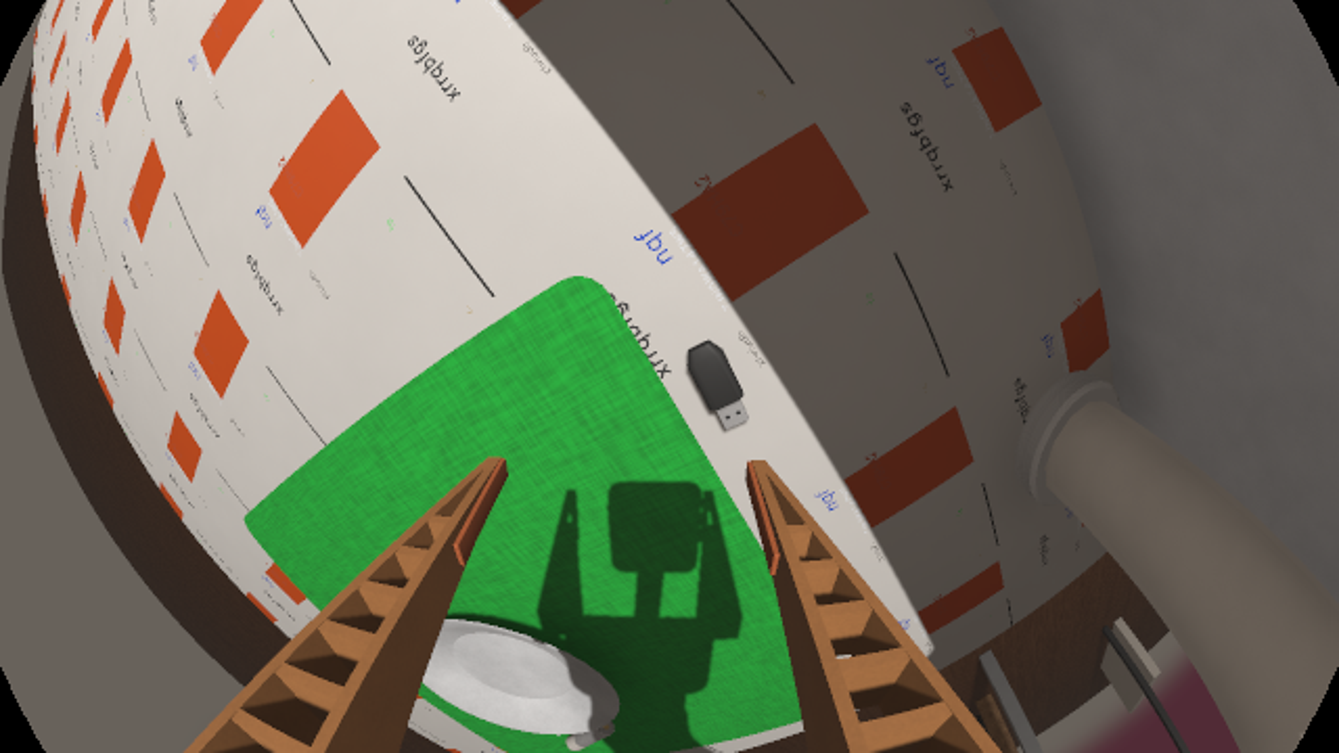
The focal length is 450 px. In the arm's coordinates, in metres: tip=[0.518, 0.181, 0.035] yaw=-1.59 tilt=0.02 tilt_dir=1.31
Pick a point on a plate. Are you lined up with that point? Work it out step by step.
Plate: at (517, 680)
Spot straight below the gripper: (645, 350)
Offset right in the picture: about -0.112 m
Offset up in the picture: about -0.284 m
Picture right, in the arm's axes = (cos(yaw), sin(yaw)) = (cos(-1.59), sin(-1.59)) = (-0.019, -1.000)
Picture up, in the arm's axes = (-sin(yaw), cos(yaw)) = (1.000, -0.019)
Move = offset right * picture right + offset up * picture up = -0.112 * (-0.019, -1.000) + (-0.284) * (1.000, -0.019) = (-0.282, 0.117) m
Goal = tip + move = (0.518, 0.181) + (-0.282, 0.117) = (0.236, 0.298) m
Distance to move = sqrt((-0.282)^2 + 0.117^2) = 0.305 m
Lined up (within 0.02 m)? 0.305 >= 0.02, so no
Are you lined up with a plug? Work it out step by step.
Plug: at (716, 383)
Spot straight below the gripper: (645, 350)
Offset right in the picture: about 0.031 m
Offset up in the picture: about -0.012 m
Picture right, in the arm's axes = (cos(yaw), sin(yaw)) = (cos(-1.59), sin(-1.59)) = (-0.019, -1.000)
Picture up, in the arm's axes = (-sin(yaw), cos(yaw)) = (1.000, -0.019)
Move = offset right * picture right + offset up * picture up = 0.031 * (-0.019, -1.000) + (-0.012) * (1.000, -0.019) = (-0.013, -0.031) m
Goal = tip + move = (0.518, 0.181) + (-0.013, -0.031) = (0.505, 0.150) m
Distance to move = sqrt((-0.013)^2 + (-0.031)^2) = 0.034 m
Lined up (within 0.02 m)? 0.034 >= 0.02, so no
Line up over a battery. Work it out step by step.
Battery: at (588, 737)
Spot straight below the gripper: (645, 350)
Offset right in the picture: about -0.059 m
Offset up in the picture: about -0.363 m
Picture right, in the arm's axes = (cos(yaw), sin(yaw)) = (cos(-1.59), sin(-1.59)) = (-0.019, -1.000)
Picture up, in the arm's axes = (-sin(yaw), cos(yaw)) = (1.000, -0.019)
Move = offset right * picture right + offset up * picture up = -0.059 * (-0.019, -1.000) + (-0.363) * (1.000, -0.019) = (-0.362, 0.066) m
Goal = tip + move = (0.518, 0.181) + (-0.362, 0.066) = (0.156, 0.247) m
Distance to move = sqrt((-0.362)^2 + 0.066^2) = 0.368 m
Already lined up (within 0.02 m)? 0.368 >= 0.02, so no
